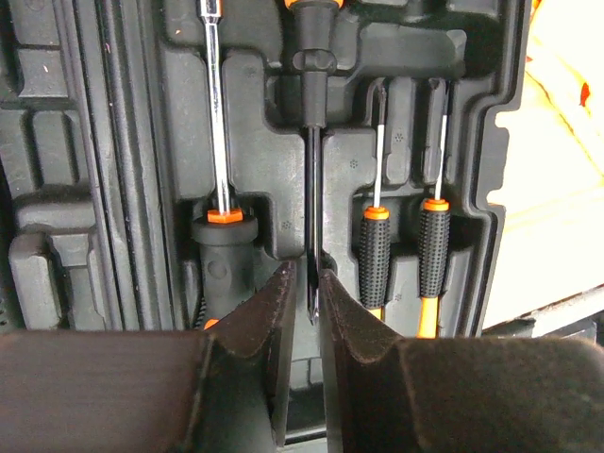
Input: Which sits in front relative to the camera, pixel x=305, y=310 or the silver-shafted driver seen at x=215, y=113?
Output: the silver-shafted driver seen at x=215, y=113
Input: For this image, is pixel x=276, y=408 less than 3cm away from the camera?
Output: no
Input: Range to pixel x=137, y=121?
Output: 11.9cm
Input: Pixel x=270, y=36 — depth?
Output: 13.6cm
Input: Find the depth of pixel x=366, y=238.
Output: 15.8cm
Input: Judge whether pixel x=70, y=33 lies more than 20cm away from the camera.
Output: no
